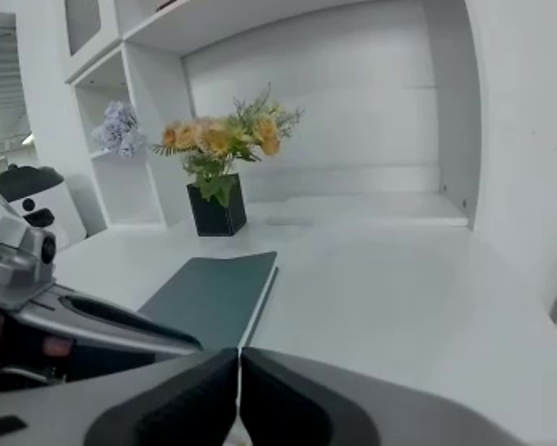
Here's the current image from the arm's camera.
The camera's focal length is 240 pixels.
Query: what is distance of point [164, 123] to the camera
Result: about 59.3 centimeters
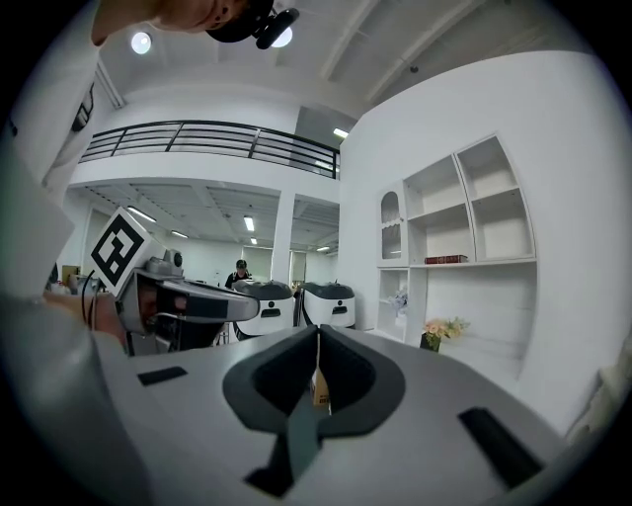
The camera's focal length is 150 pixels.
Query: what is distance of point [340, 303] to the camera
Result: about 141.1 centimeters
